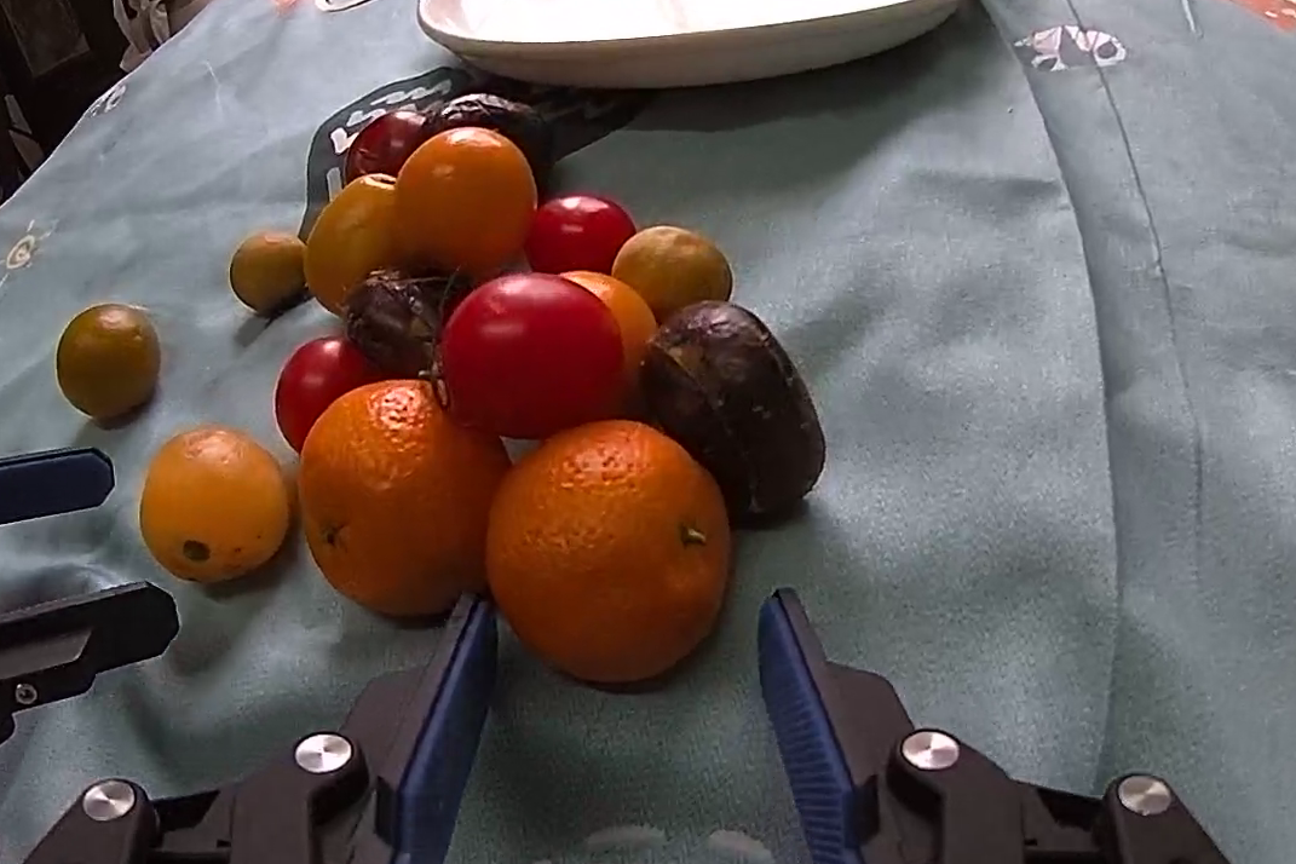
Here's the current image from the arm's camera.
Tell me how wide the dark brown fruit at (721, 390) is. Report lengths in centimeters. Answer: 2.4 centimeters.
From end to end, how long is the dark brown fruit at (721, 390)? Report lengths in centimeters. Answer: 4.0 centimeters.
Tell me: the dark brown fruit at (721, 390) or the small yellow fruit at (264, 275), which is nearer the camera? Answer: The dark brown fruit.
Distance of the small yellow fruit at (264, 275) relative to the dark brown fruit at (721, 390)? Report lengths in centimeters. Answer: 16.7 centimeters.
